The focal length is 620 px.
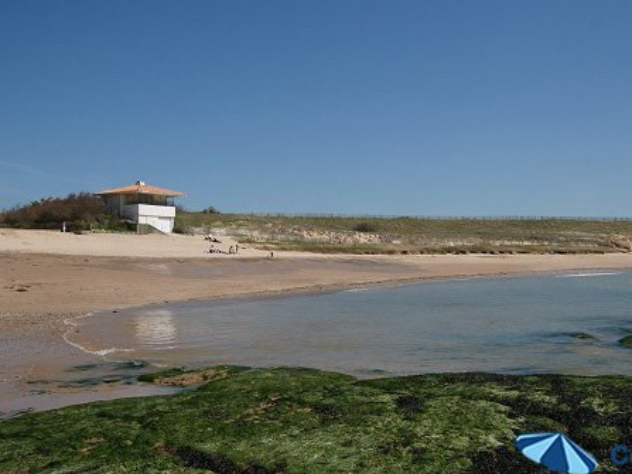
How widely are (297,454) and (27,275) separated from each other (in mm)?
21037

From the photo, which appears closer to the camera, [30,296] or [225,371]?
[225,371]

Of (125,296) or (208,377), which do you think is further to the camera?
(125,296)

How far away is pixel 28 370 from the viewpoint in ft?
38.0

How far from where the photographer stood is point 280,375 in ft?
35.4

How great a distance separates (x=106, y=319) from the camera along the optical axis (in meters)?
18.1

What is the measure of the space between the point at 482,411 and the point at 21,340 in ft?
36.2

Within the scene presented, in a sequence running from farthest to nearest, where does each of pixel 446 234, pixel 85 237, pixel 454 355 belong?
pixel 446 234 → pixel 85 237 → pixel 454 355

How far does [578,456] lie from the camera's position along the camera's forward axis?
18.1 ft

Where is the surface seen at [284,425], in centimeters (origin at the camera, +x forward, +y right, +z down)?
(787, -40, 242)

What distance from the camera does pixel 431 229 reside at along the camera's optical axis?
63231 mm

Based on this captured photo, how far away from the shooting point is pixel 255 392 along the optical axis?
9.57m

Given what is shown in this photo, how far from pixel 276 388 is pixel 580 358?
6.93 metres

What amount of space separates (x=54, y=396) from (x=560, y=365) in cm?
929

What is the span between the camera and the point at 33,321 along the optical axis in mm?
16934

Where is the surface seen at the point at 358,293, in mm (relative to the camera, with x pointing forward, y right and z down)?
(26480, 1834, 2447)

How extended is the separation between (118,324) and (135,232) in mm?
25935

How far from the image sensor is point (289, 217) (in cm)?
7179

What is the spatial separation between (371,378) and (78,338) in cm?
769

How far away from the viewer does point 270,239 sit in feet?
161

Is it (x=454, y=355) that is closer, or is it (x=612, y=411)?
(x=612, y=411)

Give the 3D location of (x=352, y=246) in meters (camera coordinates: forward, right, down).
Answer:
(45.50, 2.73, 0.74)

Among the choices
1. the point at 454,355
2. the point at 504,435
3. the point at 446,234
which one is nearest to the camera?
the point at 504,435
